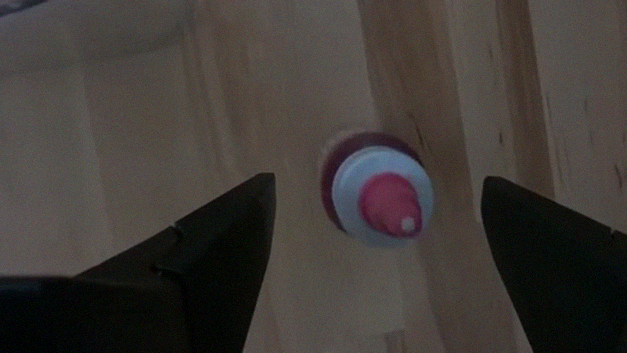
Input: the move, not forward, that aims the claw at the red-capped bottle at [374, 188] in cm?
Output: left by 0.4 centimeters; up by 0.2 centimeters
